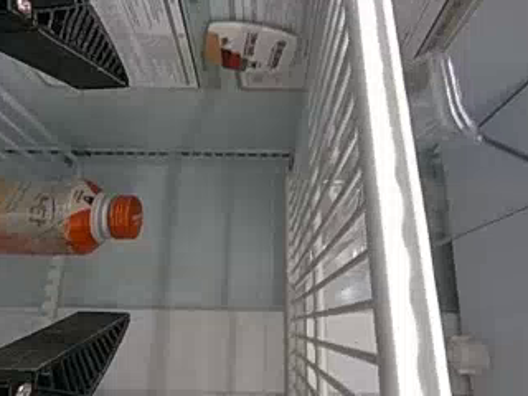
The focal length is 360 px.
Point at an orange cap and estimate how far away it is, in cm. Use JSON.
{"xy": [126, 215], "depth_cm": 29.4}
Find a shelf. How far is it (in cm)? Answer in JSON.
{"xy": [400, 198], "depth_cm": 9.9}
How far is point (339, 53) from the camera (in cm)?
17.9
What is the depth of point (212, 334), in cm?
40.2
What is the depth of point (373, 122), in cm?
10.7
